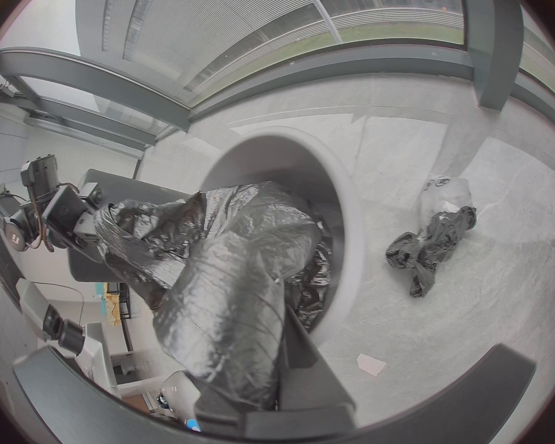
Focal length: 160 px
Judging from the image, how far is the surface at (402, 292) from the surface at (374, 172)? (in centimetres) Round it. Format: JSON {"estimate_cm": 23}
From the camera's point of view, is the surface at (374, 172) or the surface at (236, 115) farther away? Format: JSON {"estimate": "surface at (236, 115)"}
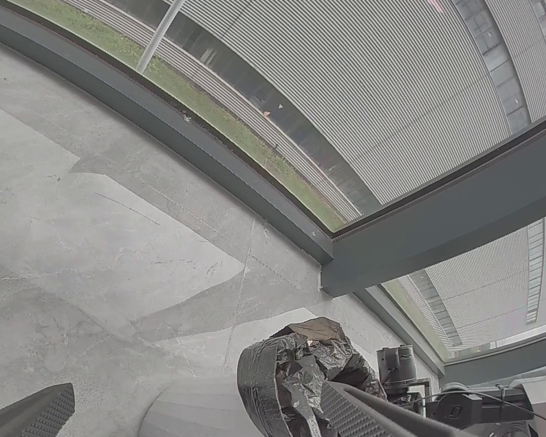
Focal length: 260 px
Judging from the image, how far is the surface at (429, 294) from the surface at (45, 63)? (in centimetres) Round it. Format: JSON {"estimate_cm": 132}
From the camera's point of view, is the surface at (429, 294) or the surface at (45, 63) farther away? Format: JSON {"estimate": "surface at (429, 294)"}
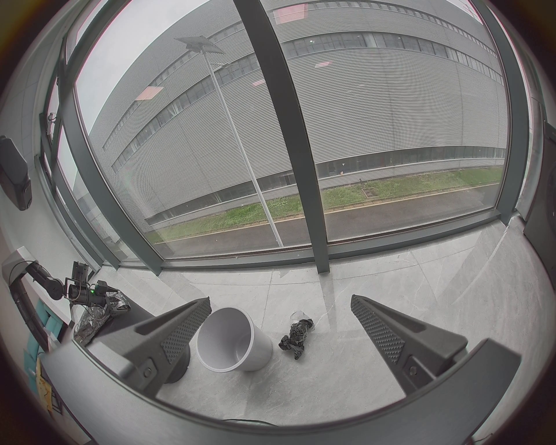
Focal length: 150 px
Judging from the image, how far is the surface at (188, 168) from the surface at (195, 151)? (in centimetres) Round it. Format: JSON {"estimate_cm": 10}
From the camera's point of view, is the surface at (312, 103) or the surface at (195, 151) farther away? Format: JSON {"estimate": "surface at (195, 151)"}
